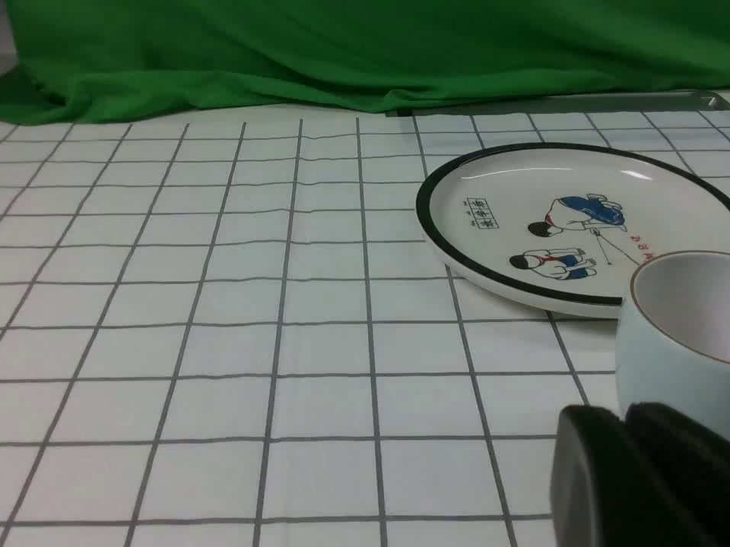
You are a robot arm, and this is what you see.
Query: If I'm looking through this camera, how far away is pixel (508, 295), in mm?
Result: 357 millimeters
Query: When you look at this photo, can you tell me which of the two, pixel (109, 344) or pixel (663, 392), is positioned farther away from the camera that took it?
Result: Pixel (109, 344)
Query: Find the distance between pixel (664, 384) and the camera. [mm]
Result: 241 millimeters
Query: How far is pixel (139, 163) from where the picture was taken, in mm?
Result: 510 millimeters
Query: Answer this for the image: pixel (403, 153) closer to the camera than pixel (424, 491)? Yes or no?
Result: No
